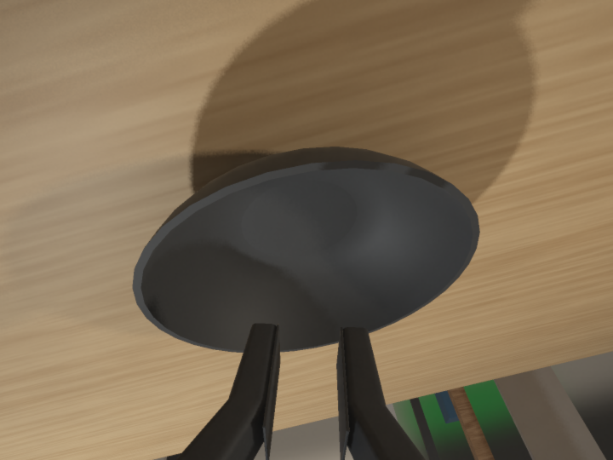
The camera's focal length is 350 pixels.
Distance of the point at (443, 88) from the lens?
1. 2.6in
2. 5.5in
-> 2
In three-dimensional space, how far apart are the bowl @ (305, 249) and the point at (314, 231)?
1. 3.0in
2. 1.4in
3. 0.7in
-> 3
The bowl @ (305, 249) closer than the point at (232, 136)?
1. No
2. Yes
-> 1
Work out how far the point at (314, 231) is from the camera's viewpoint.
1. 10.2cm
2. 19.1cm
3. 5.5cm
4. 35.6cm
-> 2
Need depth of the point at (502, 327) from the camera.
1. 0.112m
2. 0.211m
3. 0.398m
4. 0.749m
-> 3
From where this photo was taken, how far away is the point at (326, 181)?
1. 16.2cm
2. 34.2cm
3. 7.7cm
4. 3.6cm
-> 1
